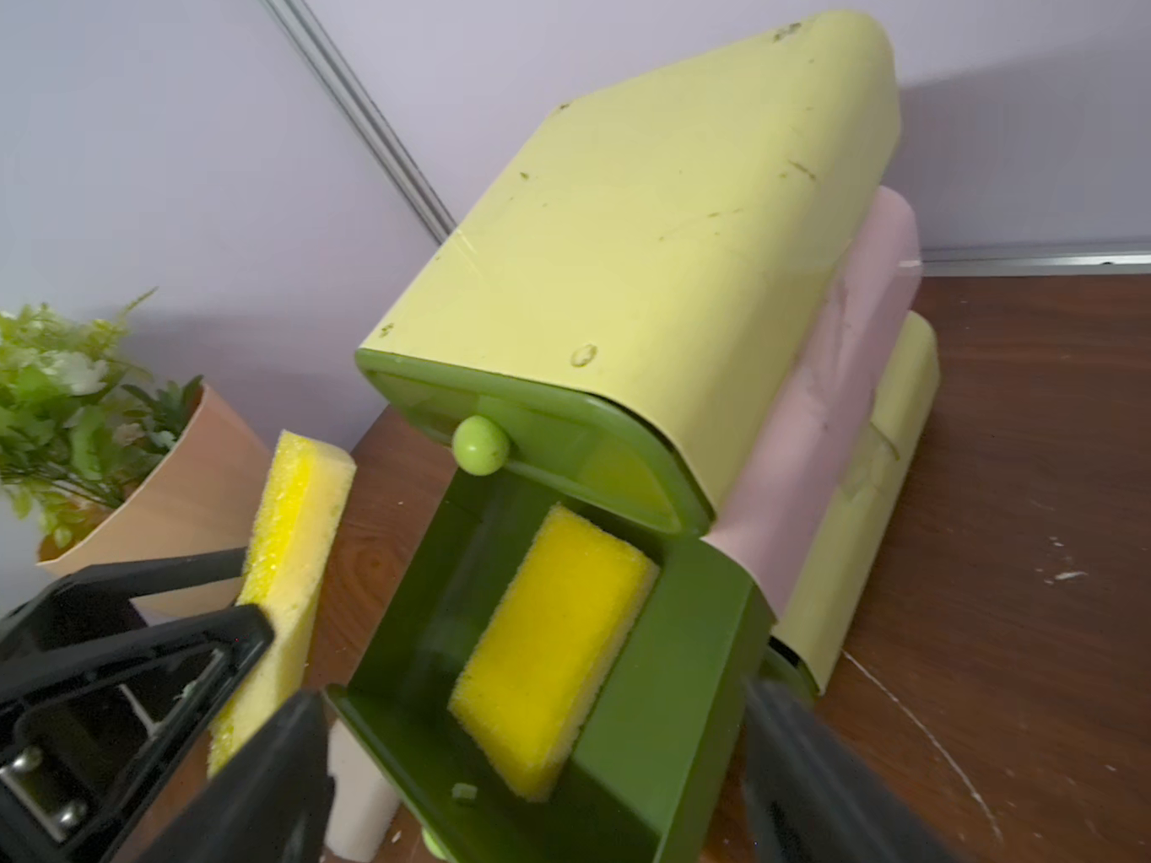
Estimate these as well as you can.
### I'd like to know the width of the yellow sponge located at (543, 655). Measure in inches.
2.7 in

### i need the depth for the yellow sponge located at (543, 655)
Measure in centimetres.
31.6 cm

